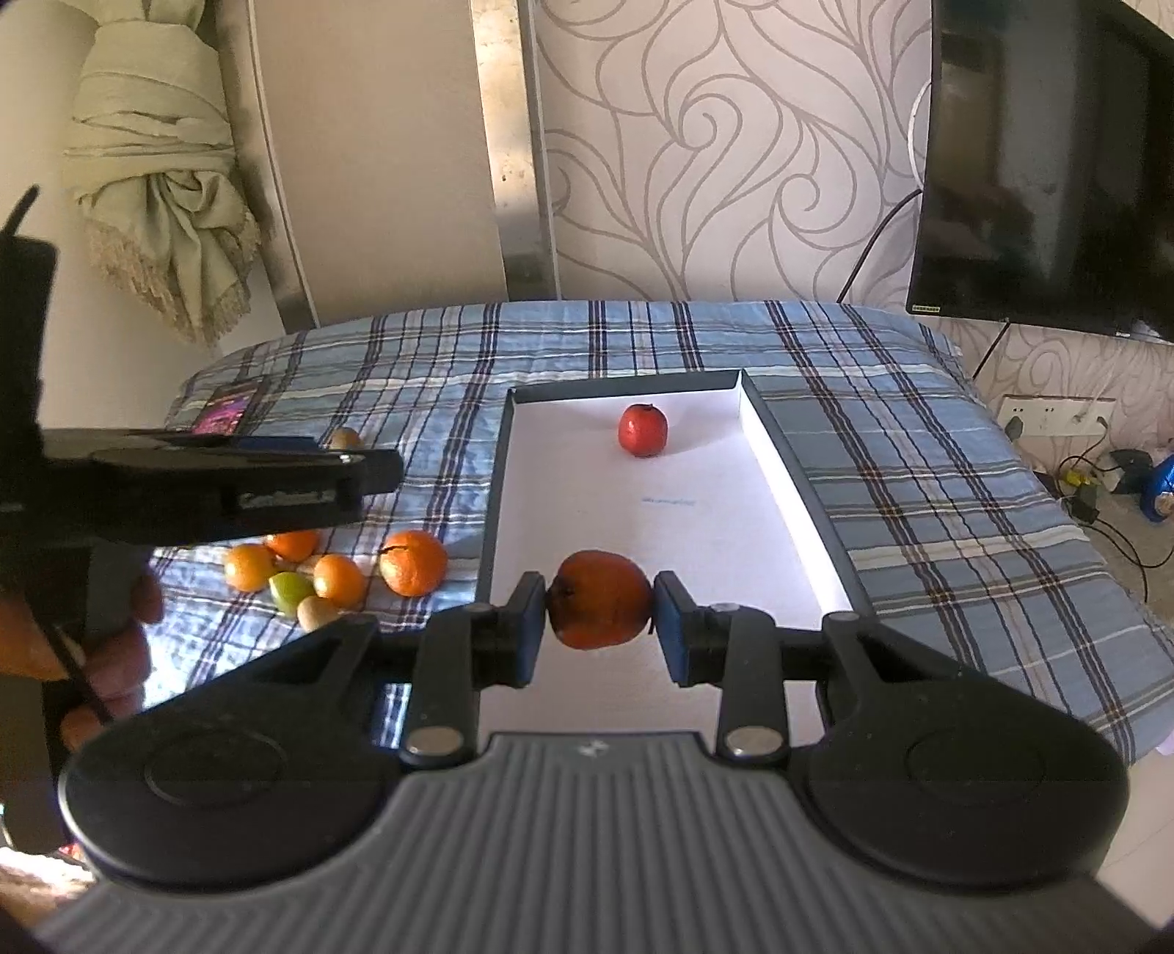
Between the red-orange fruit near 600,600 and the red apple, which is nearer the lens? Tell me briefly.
The red-orange fruit is closer.
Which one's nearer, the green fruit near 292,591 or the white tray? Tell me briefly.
Pretty sure it's the green fruit.
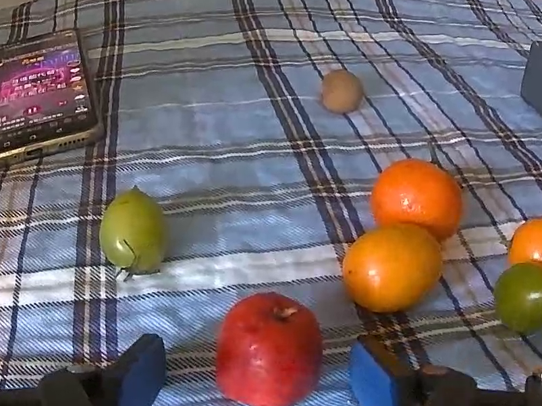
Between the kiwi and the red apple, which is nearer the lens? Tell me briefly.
The red apple is closer.
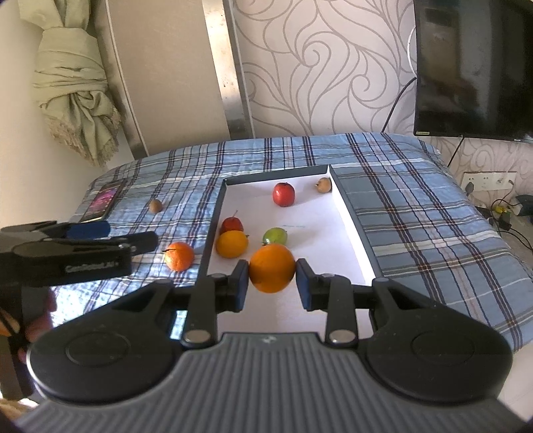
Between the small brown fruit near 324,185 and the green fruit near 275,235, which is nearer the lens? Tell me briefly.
The green fruit is closer.
